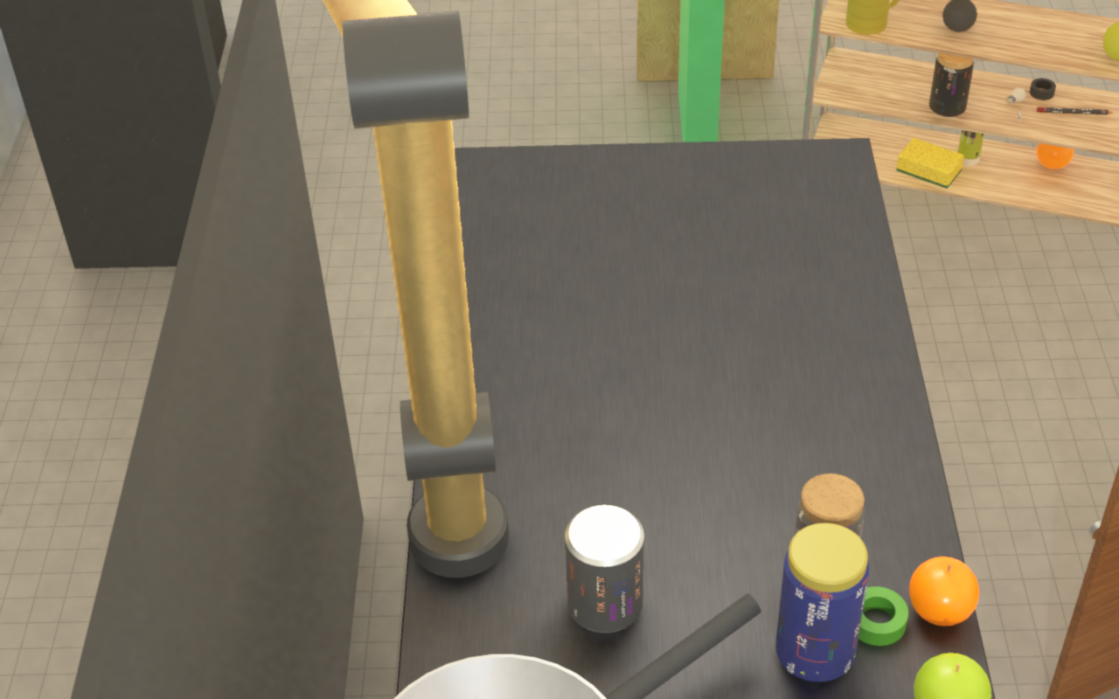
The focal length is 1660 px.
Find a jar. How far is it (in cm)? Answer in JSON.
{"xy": [822, 602], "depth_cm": 147.1}
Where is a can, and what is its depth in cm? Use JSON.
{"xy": [604, 568], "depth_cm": 153.4}
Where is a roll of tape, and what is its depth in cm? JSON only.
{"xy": [890, 606], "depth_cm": 160.7}
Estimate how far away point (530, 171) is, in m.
2.128
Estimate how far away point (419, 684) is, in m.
1.520
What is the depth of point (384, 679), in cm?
248.2
